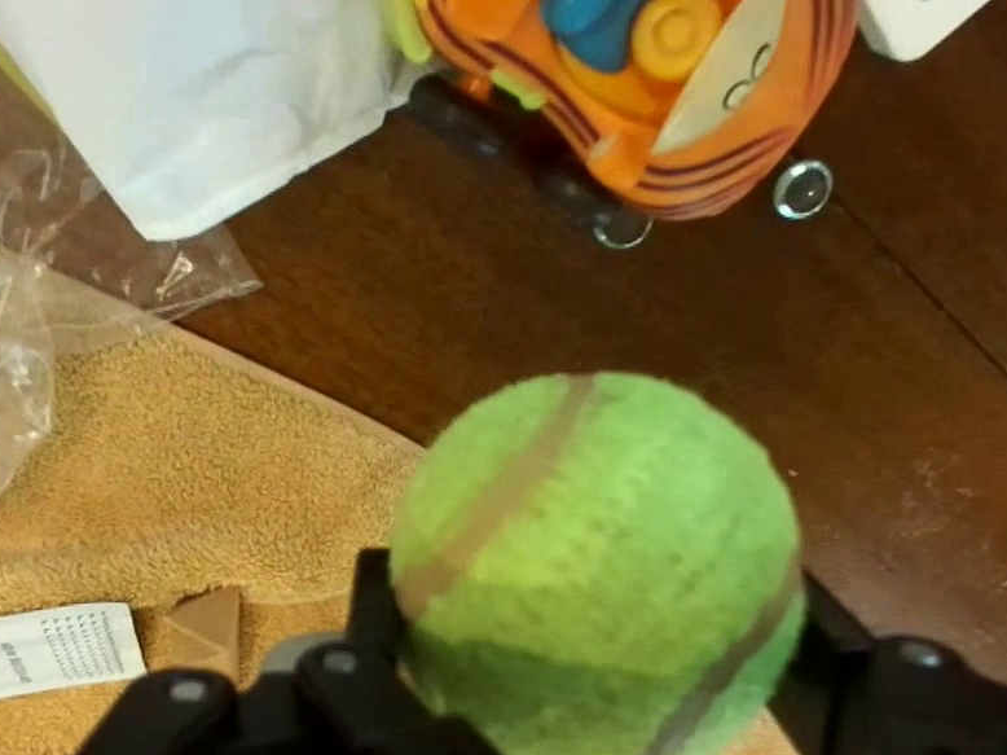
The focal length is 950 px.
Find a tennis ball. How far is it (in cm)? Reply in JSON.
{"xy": [598, 580], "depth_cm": 12.1}
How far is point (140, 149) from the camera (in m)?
0.218
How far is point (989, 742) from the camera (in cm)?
9.9
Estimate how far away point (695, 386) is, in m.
0.348
